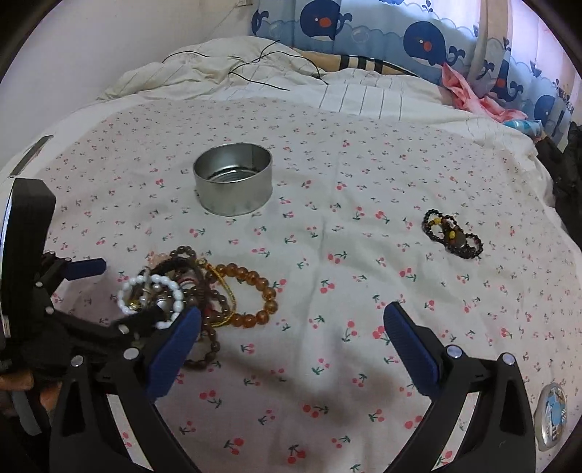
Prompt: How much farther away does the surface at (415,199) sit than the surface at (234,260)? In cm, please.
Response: 6.4 centimetres

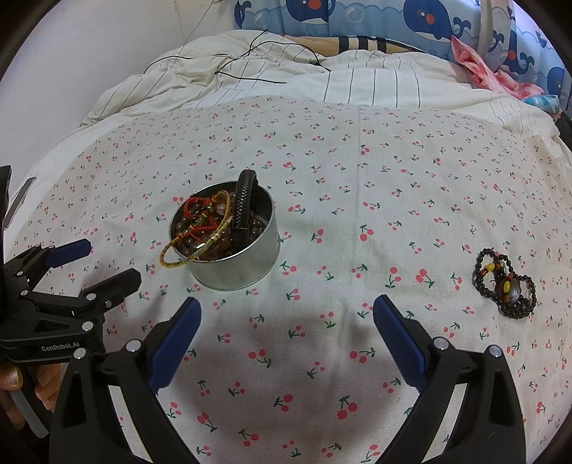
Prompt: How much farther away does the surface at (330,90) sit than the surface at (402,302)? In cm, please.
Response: 26.3 centimetres

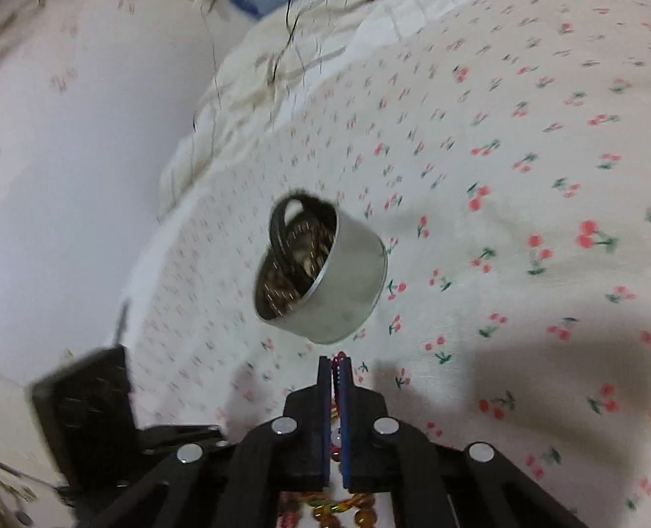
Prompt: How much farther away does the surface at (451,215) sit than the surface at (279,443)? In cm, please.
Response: 9.1 centimetres

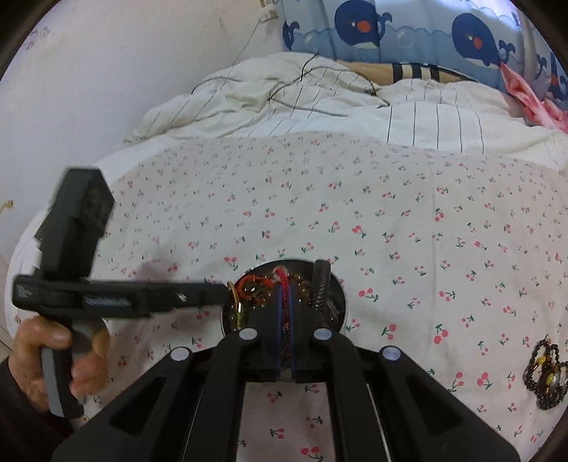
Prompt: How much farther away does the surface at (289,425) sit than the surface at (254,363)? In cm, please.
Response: 5.2 centimetres

